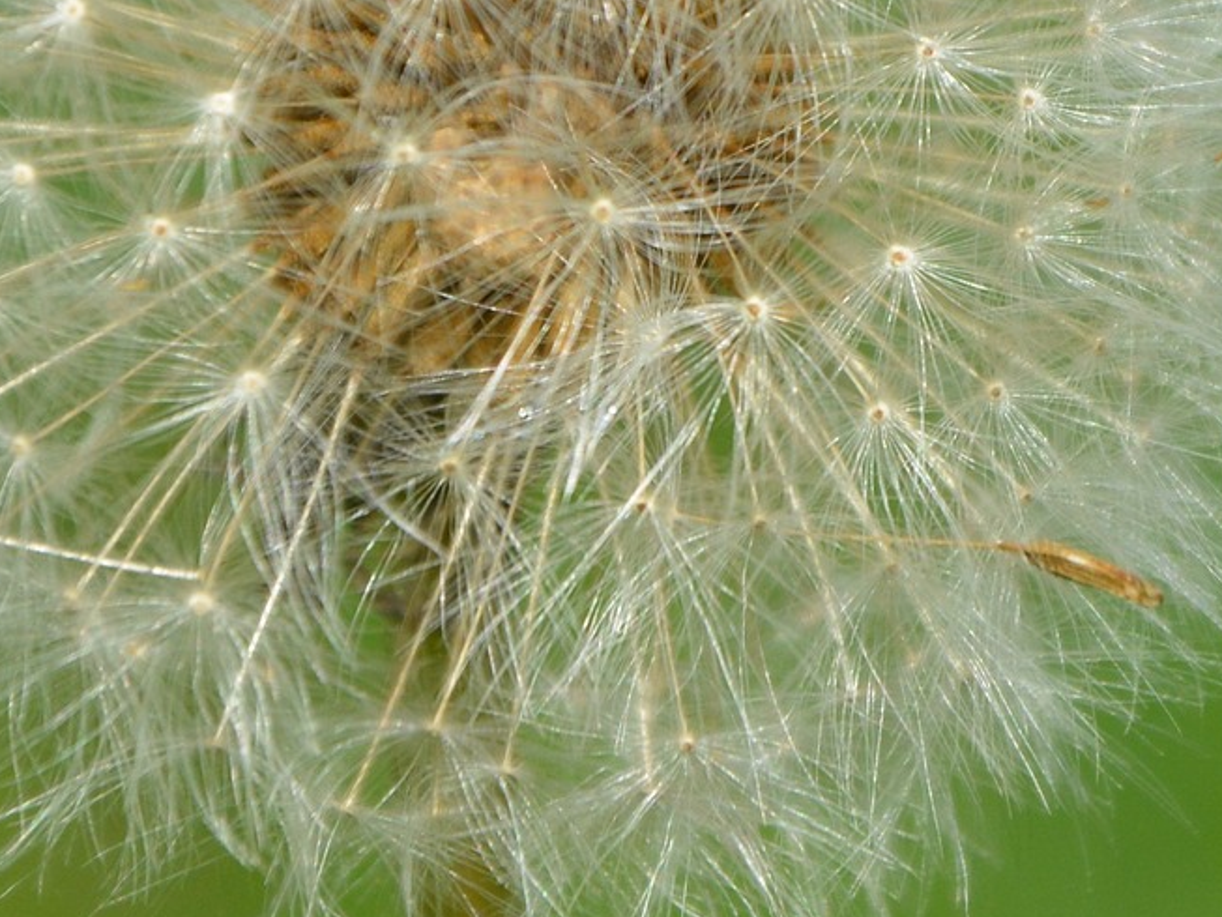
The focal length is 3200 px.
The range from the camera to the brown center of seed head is 7.6 cm.
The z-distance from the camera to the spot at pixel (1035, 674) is 8.0 cm.
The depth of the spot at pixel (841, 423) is 7.9 cm.
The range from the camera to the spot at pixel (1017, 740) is 8.0 cm.
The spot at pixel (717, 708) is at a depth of 7.9 cm.
